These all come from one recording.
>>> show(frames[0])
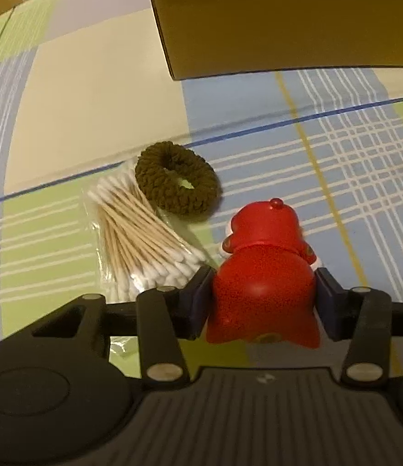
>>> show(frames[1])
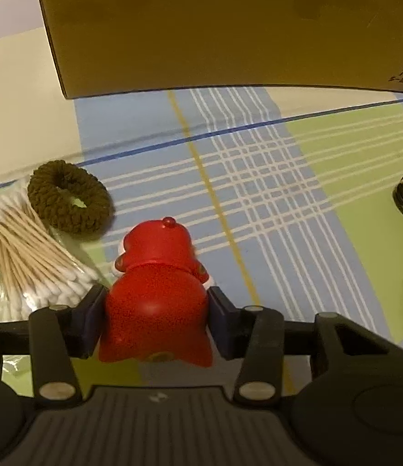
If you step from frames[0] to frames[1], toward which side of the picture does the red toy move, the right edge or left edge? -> left edge
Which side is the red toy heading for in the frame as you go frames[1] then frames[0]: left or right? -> right
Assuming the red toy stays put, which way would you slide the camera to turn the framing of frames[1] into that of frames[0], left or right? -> left
